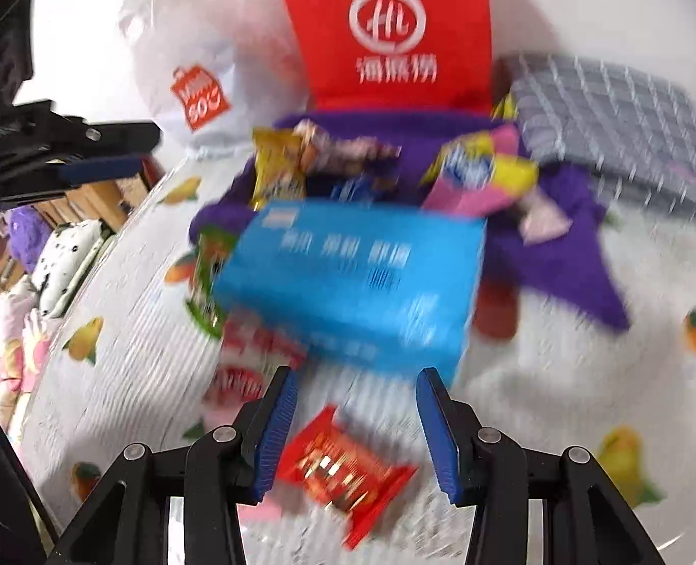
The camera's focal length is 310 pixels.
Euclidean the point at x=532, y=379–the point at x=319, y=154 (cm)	25.5
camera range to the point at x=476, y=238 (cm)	16.3
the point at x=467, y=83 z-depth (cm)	28.6
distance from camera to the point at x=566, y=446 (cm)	13.0
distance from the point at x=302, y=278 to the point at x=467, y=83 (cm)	30.0
